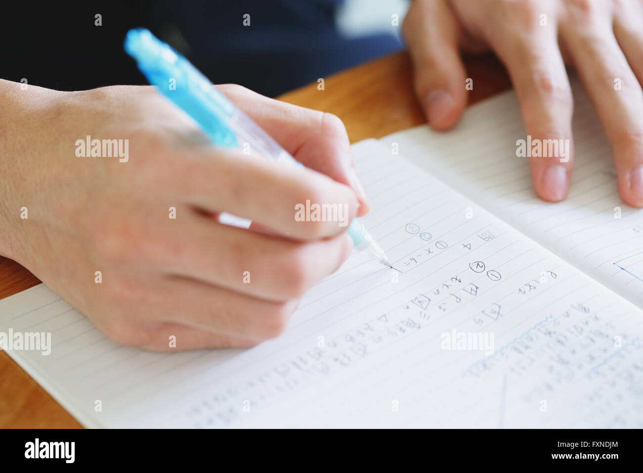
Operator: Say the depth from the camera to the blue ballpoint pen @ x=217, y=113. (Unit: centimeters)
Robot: 31.7 cm.
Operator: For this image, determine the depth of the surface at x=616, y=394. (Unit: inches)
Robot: Estimated at 13.8 in.
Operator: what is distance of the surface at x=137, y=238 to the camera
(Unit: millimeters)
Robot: Roughly 329 mm from the viewpoint.
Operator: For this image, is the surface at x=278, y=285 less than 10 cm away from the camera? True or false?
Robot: false
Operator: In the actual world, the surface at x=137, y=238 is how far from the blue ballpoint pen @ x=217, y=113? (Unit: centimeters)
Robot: 5.7 cm or so.
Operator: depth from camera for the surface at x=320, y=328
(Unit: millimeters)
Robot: Estimated at 374 mm.
